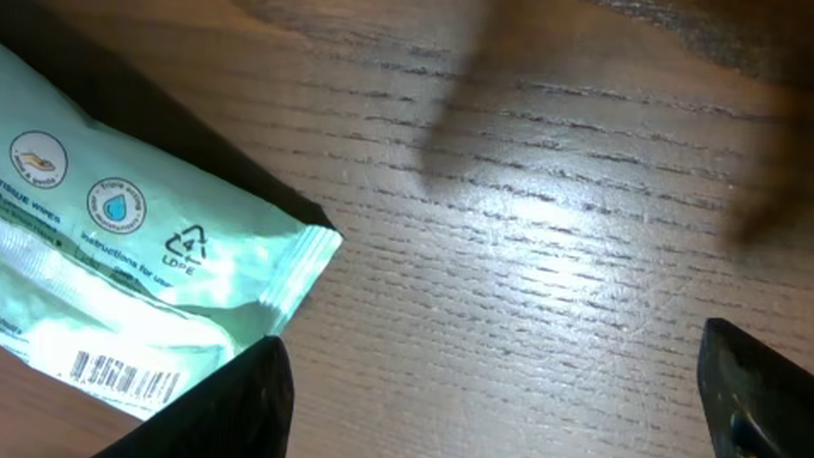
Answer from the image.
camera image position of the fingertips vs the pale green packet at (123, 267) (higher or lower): Lower.
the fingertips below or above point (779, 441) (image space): Above.
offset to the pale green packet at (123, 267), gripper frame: 8 cm to the left, 0 cm up and 3 cm forward.
